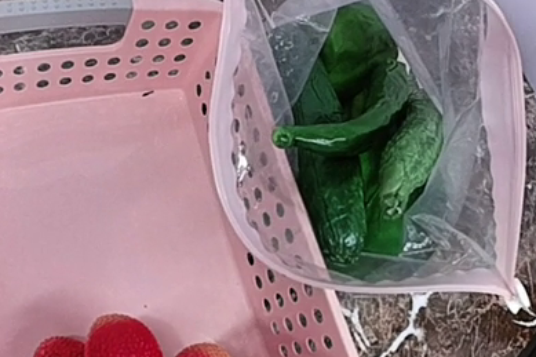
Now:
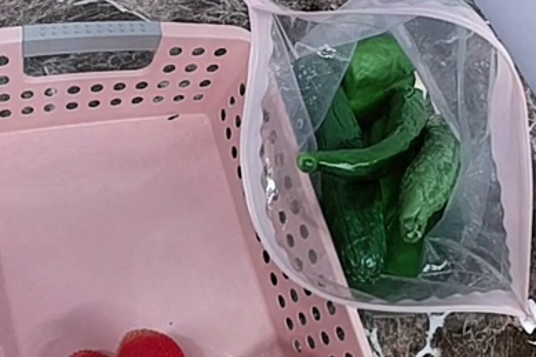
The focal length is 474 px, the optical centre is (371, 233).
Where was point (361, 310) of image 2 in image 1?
[340, 292]
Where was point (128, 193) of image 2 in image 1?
[101, 173]
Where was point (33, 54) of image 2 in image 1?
[1, 31]
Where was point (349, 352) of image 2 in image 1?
[327, 335]
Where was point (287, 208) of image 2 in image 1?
[262, 186]
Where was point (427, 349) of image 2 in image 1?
[410, 329]
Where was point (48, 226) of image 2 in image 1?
[20, 209]
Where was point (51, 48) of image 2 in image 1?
[19, 25]
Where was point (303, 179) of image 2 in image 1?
[279, 156]
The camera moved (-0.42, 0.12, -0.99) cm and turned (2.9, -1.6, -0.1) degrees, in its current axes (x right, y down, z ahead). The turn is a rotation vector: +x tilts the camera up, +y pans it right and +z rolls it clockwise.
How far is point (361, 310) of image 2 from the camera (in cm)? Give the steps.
Match in image 1: (340, 292)
Lens distortion: small
Corrected for the turn = (340, 292) rotated by (-2.9, 1.6, 0.1) degrees = (353, 316)
Disparity in x = 353 - 361 = -8 px, too small to triangulate
Depth ≈ 35.2 cm
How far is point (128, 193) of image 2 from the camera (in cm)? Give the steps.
Match in image 1: (101, 173)
Lens distortion: too large to triangulate
Depth ≈ 27.1 cm
